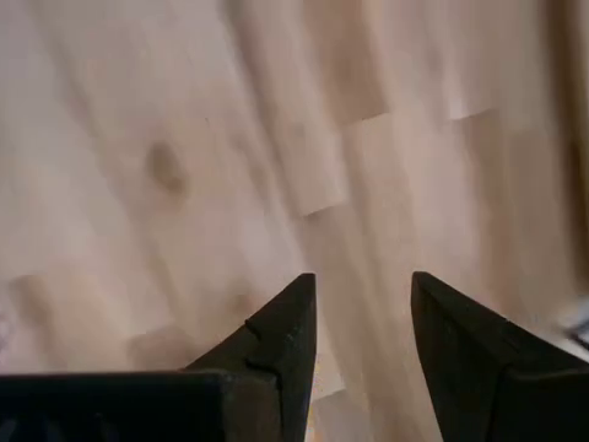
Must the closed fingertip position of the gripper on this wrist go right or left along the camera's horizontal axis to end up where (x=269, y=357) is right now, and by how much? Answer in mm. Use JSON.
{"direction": "left", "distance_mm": 25}

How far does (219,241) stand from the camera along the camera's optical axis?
0.272 meters

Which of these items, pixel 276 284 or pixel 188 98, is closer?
pixel 188 98

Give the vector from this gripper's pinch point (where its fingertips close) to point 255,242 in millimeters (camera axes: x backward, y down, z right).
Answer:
(-168, -4, -46)

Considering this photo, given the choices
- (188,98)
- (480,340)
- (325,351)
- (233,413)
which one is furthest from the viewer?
(325,351)

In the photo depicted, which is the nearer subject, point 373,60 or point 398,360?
point 373,60

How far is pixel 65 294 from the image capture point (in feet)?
0.872

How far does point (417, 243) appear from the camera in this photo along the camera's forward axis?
0.293m

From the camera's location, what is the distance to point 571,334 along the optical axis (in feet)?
1.093

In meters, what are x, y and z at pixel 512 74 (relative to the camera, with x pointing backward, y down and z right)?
(-0.274, -0.106, 0.158)

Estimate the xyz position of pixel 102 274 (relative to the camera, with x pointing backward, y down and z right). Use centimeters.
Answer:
(-26.6, 3.4, -12.2)

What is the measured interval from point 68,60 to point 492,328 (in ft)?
0.849

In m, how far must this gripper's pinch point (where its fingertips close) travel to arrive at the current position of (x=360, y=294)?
0.193

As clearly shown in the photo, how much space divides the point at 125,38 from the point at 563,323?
398 millimetres

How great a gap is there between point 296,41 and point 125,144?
12.2cm

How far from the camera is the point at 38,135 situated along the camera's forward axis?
0.244m

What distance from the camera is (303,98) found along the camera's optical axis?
0.850ft

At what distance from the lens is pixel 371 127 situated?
0.269 m

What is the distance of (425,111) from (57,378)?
27.5cm

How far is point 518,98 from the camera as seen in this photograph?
0.279 m

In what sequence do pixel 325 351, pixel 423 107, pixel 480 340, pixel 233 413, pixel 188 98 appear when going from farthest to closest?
pixel 325 351 > pixel 423 107 > pixel 188 98 > pixel 480 340 > pixel 233 413

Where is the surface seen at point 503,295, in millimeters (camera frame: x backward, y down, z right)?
(-314, 61, 173)

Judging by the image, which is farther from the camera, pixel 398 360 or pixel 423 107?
pixel 398 360

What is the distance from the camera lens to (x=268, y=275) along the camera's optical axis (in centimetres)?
28.2

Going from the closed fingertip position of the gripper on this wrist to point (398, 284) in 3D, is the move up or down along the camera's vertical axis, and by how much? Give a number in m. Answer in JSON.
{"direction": "down", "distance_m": 0.029}

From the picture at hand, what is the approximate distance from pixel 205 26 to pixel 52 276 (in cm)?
18.1

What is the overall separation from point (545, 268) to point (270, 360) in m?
0.331
